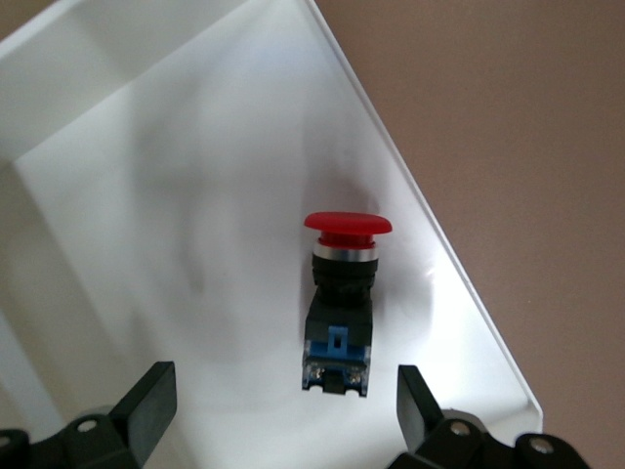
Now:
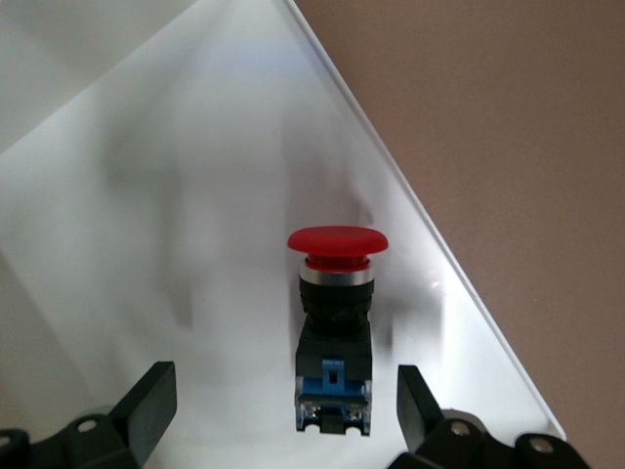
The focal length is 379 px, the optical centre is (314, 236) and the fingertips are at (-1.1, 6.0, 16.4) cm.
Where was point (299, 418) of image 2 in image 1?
[305, 379]
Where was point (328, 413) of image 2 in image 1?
[331, 374]
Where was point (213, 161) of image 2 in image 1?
[237, 153]
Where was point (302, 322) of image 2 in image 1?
[312, 294]
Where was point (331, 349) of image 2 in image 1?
[337, 317]
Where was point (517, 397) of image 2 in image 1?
[501, 377]
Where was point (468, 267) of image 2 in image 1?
[467, 266]
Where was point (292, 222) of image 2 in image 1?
[307, 208]
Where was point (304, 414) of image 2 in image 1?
[309, 376]
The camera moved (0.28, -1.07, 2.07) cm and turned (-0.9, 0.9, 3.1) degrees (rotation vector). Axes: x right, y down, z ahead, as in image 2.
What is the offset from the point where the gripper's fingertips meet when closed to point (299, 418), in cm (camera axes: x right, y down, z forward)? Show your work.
Same point in image 1: (305, 379)
Lens distortion: small
Without the rotation = (305, 379) rotated by (0.9, -0.9, -3.1) degrees = (307, 373)
Shift in y = 373 - 418 = -45 px
Pixels from centre = 373 - 236 = 137 px
Depth = (focal length · move down - pixels from centre · move ahead) / shift = (379 · (-1.07) - 137 · 2.07) / (-45) = (-405.53 - 283.59) / (-45) = -689.12 / (-45) = 15.3 cm
Right of the camera = (x - centre x) · depth / focal length = (299 - 314) · 15.3 / 379 = -0.6 cm
Down from the camera = (y - centre y) · depth / focal length = (418 - 236) · 15.3 / 379 = 7.3 cm
Offset = (right, down, depth) - fingertips = (-0.6, 7.3, 15.3) - (-1.1, 6.0, 16.4) = (0.5, 1.3, -1.1) cm
Between the fingers? maybe
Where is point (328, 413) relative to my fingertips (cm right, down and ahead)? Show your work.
Same point in image 1: (331, 374)
Lens distortion: small
Without the rotation = (331, 374) rotated by (0.9, -0.9, -3.1) degrees = (332, 366)
Shift in y = 366 - 413 = -47 px
Pixels from centre = 366 - 236 = 130 px
Depth = (focal length · move down - pixels from centre · move ahead) / shift = (379 · (-1.07) - 130 · 2.07) / (-47) = (-405.53 - 269.1) / (-47) = -674.63 / (-47) = 14.4 cm
Right of the camera = (x - centre x) · depth / focal length = (328 - 314) · 14.4 / 379 = 0.5 cm
Down from the camera = (y - centre y) · depth / focal length = (413 - 236) · 14.4 / 379 = 6.7 cm
Offset = (right, down, depth) - fingertips = (0.5, 6.7, 14.4) - (-1.1, 6.0, 16.4) = (1.6, 0.7, -2.0) cm
Between the fingers? yes
